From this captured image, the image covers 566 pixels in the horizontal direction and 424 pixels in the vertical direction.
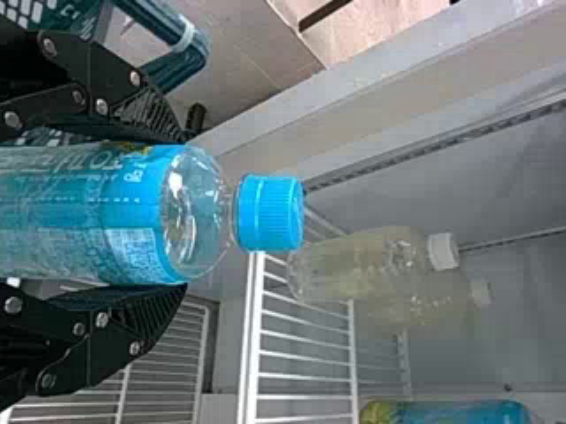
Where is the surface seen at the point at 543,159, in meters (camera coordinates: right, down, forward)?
(0.238, -0.048, 0.333)

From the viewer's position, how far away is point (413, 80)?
26.1 centimetres

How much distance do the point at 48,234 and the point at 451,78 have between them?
25.2 centimetres

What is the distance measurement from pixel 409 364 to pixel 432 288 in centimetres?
20.1

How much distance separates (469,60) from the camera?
0.794 ft

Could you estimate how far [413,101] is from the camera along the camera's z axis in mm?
280

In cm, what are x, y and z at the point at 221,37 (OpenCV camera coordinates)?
(-17.5, -50.6, 112.3)

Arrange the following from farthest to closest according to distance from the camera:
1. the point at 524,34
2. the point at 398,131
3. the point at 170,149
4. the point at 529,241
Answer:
the point at 529,241, the point at 398,131, the point at 524,34, the point at 170,149

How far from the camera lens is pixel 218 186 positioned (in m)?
0.167

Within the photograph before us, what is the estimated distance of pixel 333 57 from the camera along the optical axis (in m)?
1.260

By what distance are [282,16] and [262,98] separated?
0.313 meters

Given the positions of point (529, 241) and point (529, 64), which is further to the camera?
point (529, 241)

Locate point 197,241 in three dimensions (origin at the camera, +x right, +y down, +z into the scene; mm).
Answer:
(-35, 12, 160)

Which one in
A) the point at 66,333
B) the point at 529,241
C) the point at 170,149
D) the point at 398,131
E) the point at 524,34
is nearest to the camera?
the point at 66,333

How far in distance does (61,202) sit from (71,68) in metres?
0.054

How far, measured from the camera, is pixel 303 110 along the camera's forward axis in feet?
0.999

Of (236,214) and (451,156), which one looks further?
(451,156)

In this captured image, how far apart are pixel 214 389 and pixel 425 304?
0.561 meters

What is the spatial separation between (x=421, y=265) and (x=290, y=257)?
126mm

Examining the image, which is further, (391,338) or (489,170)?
(391,338)

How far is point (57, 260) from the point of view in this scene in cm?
16.0

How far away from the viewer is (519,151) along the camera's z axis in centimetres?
32.3

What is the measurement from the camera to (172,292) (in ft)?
0.551
